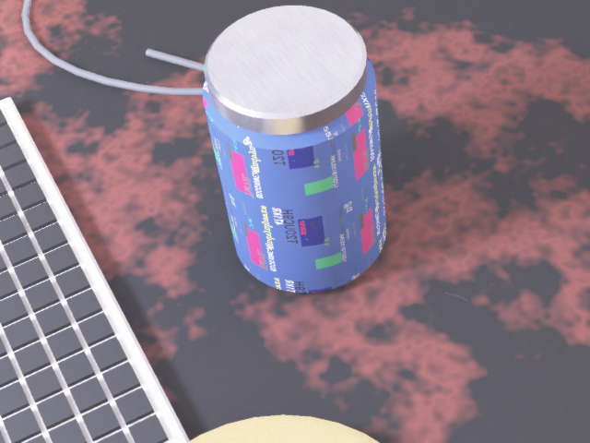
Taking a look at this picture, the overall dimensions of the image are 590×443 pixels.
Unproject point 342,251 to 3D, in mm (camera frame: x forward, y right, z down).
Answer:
(697, 26, 16)

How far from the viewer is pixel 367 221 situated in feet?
2.284

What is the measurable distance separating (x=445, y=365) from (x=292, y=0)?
31.9 centimetres

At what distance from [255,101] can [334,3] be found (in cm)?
28.0

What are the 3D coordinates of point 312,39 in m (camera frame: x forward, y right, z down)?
(0.646, 0.009, -0.093)

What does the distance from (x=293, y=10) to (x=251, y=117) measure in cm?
7.5

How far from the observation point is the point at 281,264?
702 mm

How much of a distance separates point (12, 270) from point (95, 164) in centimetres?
10.0

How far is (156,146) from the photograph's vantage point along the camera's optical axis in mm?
812

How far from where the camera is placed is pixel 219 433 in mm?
649

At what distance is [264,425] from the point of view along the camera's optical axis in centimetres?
65.0

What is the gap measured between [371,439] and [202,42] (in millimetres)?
343

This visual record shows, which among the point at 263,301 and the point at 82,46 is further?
the point at 82,46

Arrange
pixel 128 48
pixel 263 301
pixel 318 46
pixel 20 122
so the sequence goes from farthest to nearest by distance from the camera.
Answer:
1. pixel 128 48
2. pixel 20 122
3. pixel 263 301
4. pixel 318 46

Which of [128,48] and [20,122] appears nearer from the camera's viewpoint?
[20,122]

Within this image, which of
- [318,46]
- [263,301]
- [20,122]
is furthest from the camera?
[20,122]

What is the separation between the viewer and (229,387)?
2.266ft

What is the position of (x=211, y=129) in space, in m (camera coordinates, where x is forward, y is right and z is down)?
(0.655, -0.043, -0.047)

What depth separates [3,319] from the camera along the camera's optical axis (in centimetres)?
71.4

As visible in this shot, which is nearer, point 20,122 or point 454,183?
point 454,183

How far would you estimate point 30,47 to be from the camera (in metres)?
0.884

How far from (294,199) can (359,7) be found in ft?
0.861

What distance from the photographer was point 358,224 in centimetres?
69.0
